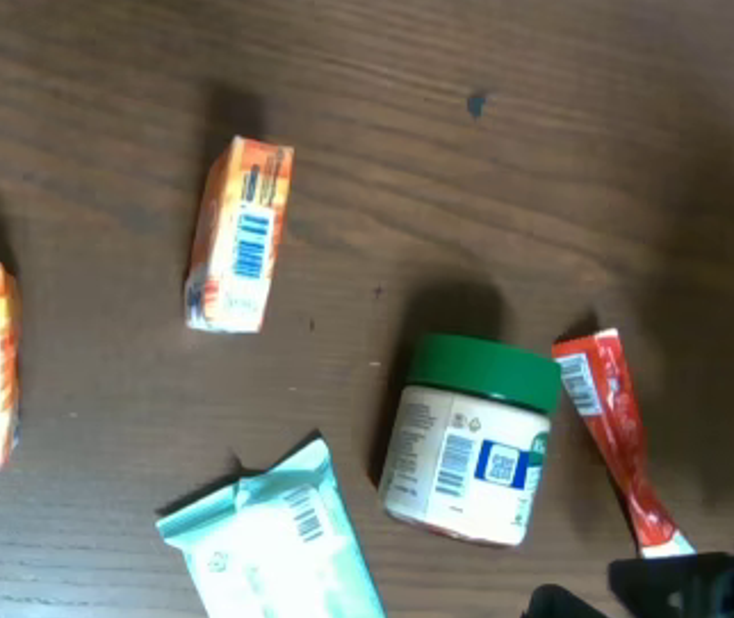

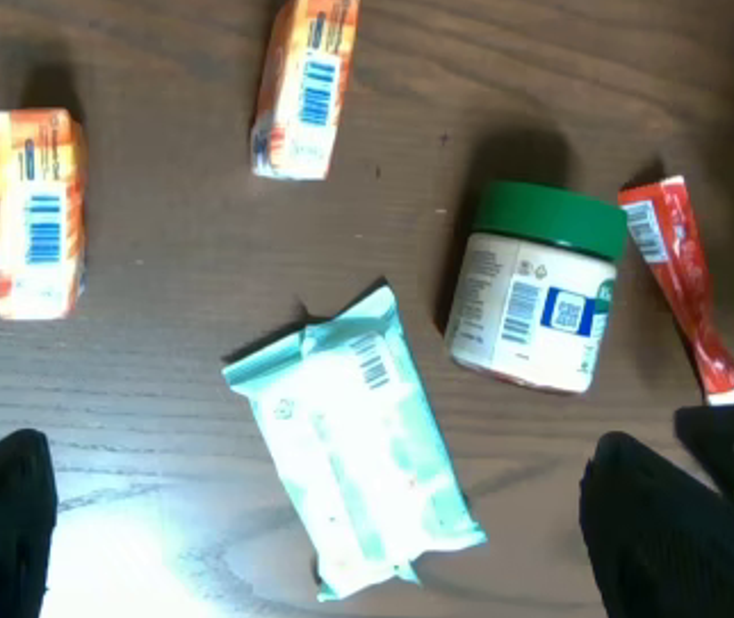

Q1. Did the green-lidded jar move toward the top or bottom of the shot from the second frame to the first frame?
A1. bottom

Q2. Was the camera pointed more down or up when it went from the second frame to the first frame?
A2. up

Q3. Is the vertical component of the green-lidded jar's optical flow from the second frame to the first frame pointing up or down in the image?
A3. down

